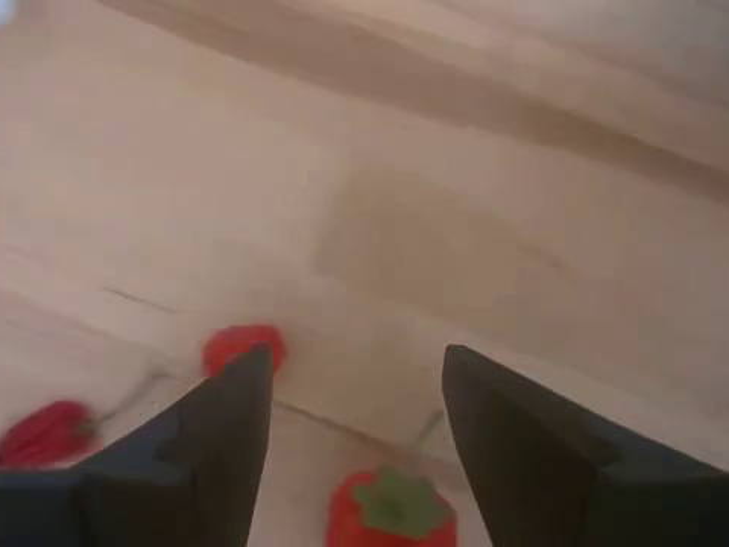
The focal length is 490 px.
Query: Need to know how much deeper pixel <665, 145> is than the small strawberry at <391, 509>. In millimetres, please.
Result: 36
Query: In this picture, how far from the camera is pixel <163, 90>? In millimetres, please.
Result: 178
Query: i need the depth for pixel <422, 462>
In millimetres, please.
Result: 174
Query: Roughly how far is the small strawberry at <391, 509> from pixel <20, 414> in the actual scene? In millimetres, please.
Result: 131
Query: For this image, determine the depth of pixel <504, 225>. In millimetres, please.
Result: 189
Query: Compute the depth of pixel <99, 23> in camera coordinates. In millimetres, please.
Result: 177
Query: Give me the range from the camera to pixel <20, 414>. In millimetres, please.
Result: 158
